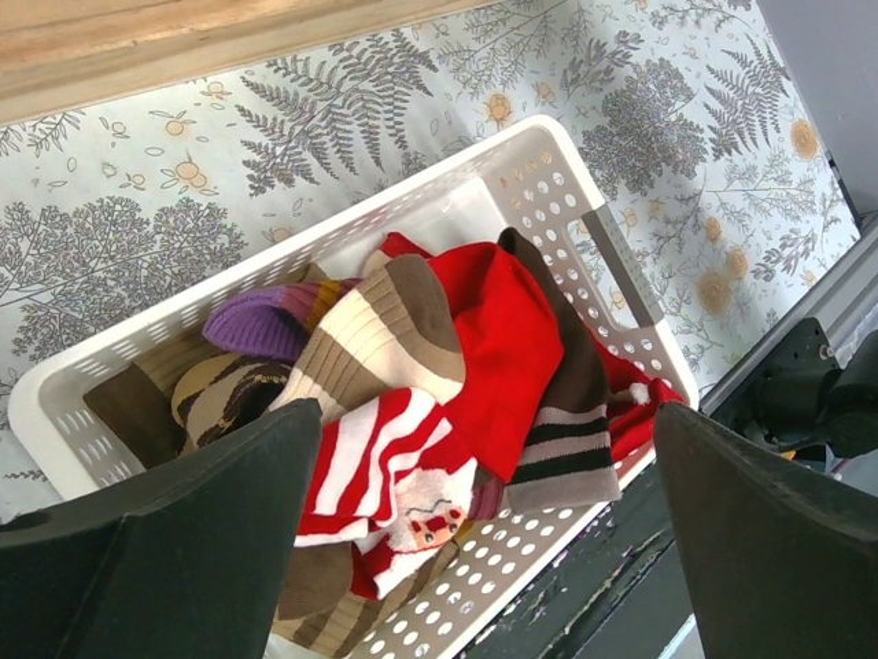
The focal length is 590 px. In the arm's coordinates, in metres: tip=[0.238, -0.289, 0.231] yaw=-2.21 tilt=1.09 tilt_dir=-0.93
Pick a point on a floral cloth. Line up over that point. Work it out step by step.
Floral cloth: at (88, 206)
Spot straight below the gripper: (358, 413)
Error right in the image ~ -0.116 m
Error up in the image ~ 0.104 m
Image right, in the arm's axes = (cos(yaw), sin(yaw)) = (cos(-2.21), sin(-2.21)) = (-0.597, -0.803)
Image up, in the arm's axes = (-sin(yaw), cos(yaw)) = (0.803, -0.597)
Move = error right * image right + error up * image up = -0.116 * (-0.597, -0.803) + 0.104 * (0.803, -0.597) = (0.153, 0.031) m
Goal = tip + move = (0.238, -0.289) + (0.153, 0.031) = (0.391, -0.258) m
Length of the move = sqrt(0.153**2 + 0.031**2) = 0.156 m
Lined up before moving (within 0.02 m)? 0.156 >= 0.02, so no
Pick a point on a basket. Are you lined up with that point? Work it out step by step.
Basket: at (516, 181)
Spot straight below the gripper: (358, 413)
Error right in the image ~ 0.115 m
Error up in the image ~ 0.149 m
Image right, in the arm's axes = (cos(yaw), sin(yaw)) = (cos(-2.21), sin(-2.21)) = (-0.597, -0.803)
Image up, in the arm's axes = (-sin(yaw), cos(yaw)) = (0.803, -0.597)
Move = error right * image right + error up * image up = 0.115 * (-0.597, -0.803) + 0.149 * (0.803, -0.597) = (0.051, -0.181) m
Goal = tip + move = (0.238, -0.289) + (0.051, -0.181) = (0.289, -0.470) m
Length of the move = sqrt(0.051**2 + (-0.181)**2) = 0.188 m
Lined up (within 0.02 m)? 0.188 >= 0.02, so no
